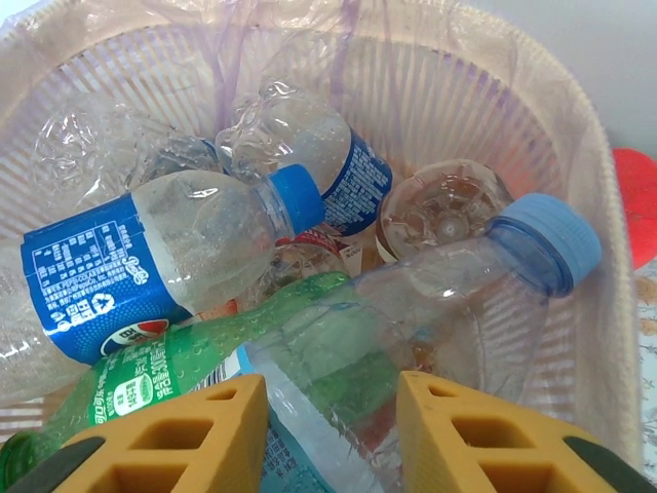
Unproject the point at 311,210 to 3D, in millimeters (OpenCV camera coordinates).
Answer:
(-8, -15, 175)

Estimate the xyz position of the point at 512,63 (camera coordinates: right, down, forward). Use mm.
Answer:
(73, -72, 159)

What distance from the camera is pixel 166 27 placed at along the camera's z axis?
21.0 centimetres

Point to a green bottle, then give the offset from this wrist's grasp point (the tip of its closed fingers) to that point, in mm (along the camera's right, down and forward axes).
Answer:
(206, 350), offset (-41, 1, 41)

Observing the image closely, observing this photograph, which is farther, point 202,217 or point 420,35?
point 420,35

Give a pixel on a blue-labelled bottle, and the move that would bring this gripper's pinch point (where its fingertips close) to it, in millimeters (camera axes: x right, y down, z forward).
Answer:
[134,267], offset (-69, -26, 48)

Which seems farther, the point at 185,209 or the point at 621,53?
the point at 621,53

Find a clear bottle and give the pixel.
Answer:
[462, 298]

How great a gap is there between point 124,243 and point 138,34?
0.434ft

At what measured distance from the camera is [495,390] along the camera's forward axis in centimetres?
14.0

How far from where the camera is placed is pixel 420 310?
0.135m

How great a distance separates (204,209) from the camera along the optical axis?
0.158m

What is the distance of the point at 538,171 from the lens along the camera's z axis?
0.151 m

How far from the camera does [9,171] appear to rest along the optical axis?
19.1 centimetres

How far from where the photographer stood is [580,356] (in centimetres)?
11.5

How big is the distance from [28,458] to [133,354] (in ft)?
0.141

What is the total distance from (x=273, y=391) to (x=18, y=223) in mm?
176

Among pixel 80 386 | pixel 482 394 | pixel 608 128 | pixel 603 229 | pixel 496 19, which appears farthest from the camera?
pixel 608 128

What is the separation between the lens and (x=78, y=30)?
19.9 centimetres

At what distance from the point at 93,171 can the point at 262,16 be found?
4.27 inches
